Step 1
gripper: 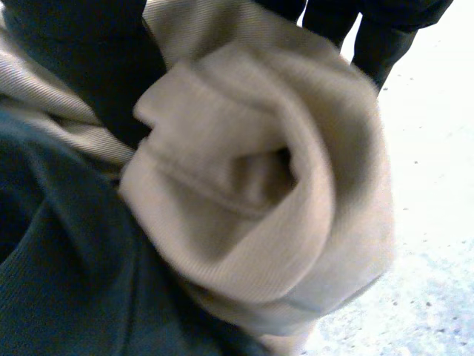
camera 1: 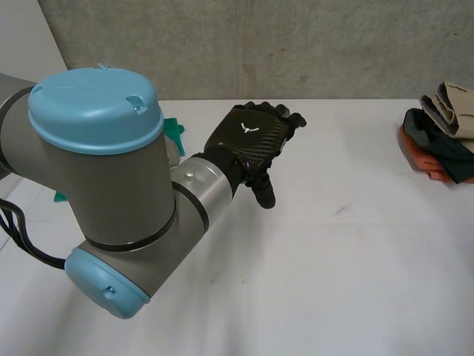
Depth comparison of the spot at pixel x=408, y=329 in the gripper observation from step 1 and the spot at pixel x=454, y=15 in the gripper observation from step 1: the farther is the spot at pixel x=454, y=15 in the gripper observation from step 1.
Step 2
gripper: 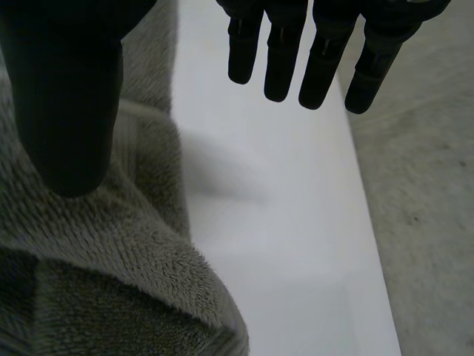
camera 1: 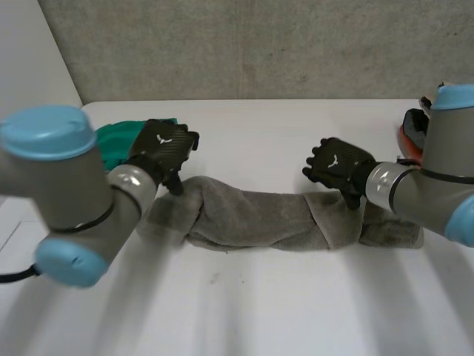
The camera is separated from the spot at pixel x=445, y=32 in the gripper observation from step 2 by 53.3 cm.
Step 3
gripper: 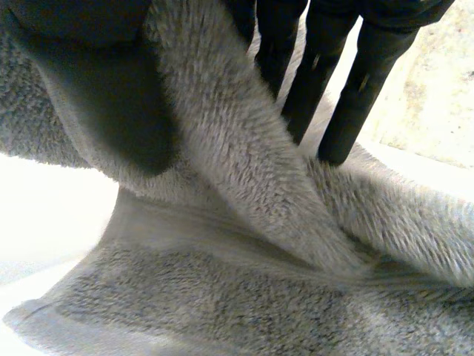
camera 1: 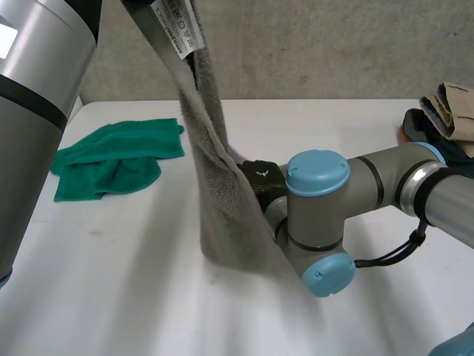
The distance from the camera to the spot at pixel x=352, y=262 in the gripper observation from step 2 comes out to 45.1 cm.
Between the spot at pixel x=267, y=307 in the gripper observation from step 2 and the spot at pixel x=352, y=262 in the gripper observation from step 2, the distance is 22.6 cm.
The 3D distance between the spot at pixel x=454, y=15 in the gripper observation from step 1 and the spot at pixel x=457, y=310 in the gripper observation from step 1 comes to 54.1 cm.
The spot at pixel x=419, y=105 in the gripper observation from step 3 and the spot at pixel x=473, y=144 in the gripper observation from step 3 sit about 10.8 cm from each other.
